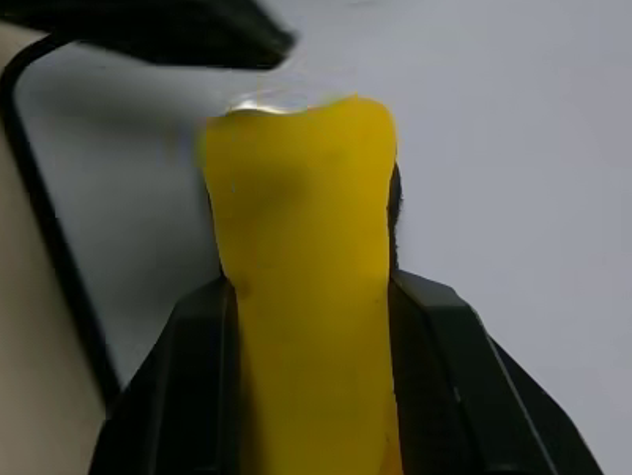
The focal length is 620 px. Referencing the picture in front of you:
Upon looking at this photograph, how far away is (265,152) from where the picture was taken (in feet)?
0.322

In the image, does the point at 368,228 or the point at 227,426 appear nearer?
the point at 227,426

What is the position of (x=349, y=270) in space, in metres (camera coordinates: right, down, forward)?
(0.005, 0.005, 0.096)

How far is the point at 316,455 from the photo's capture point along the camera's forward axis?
3.69 inches

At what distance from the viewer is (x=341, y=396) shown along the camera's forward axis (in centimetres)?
9.3

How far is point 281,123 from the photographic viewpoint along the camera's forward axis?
100 millimetres

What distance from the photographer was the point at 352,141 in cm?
10.2

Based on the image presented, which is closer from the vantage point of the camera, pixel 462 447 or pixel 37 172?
pixel 462 447

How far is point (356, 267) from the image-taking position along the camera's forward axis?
96 millimetres

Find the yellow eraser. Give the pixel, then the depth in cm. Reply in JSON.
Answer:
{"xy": [306, 322], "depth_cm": 9.4}

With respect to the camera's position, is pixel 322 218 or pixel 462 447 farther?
pixel 322 218

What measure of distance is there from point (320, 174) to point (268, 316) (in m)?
0.023

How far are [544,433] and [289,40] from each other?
2.35 inches

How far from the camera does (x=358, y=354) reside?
3.70 inches

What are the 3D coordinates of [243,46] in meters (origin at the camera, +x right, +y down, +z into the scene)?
(-0.010, -0.026, 0.085)

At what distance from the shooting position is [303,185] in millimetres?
97

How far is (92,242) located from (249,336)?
37 mm
